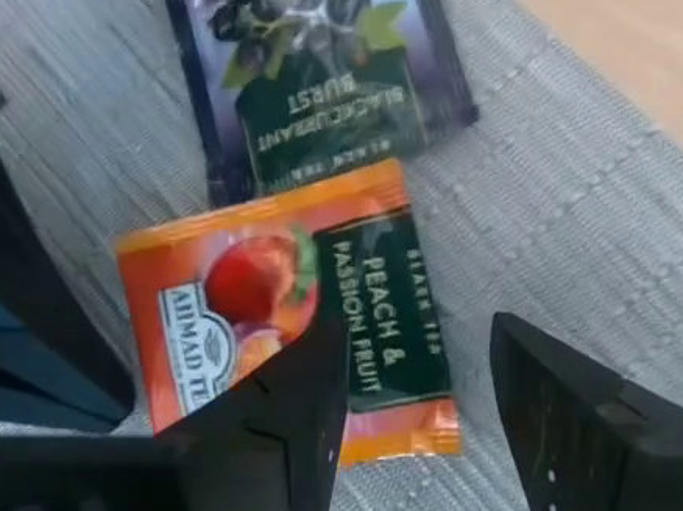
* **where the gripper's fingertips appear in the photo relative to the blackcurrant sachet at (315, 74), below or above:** below
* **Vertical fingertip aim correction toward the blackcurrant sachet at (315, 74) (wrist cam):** up
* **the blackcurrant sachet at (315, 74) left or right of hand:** left
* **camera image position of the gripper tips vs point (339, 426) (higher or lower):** higher
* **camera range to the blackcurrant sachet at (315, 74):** 12.0 centimetres
